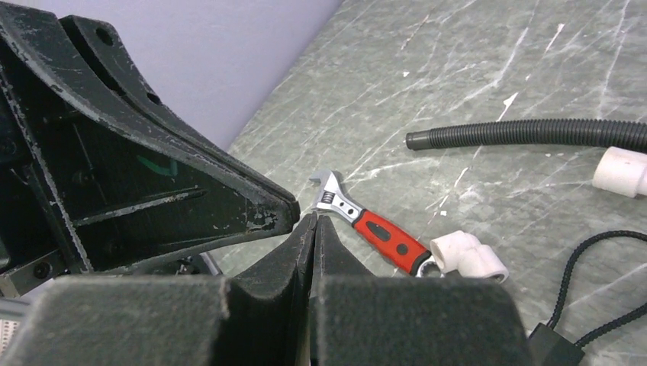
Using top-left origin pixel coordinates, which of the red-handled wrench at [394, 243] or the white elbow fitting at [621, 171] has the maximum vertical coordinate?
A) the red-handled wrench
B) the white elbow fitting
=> A
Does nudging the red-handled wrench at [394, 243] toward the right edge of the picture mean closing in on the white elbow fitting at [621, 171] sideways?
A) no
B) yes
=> B
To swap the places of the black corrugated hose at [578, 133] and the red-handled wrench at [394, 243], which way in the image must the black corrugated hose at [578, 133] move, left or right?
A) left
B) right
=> A
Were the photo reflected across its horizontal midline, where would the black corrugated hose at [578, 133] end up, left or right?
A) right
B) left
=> A
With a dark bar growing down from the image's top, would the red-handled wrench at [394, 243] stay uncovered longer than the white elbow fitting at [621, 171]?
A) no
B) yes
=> B
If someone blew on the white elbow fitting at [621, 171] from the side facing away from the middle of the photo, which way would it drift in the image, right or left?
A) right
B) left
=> B
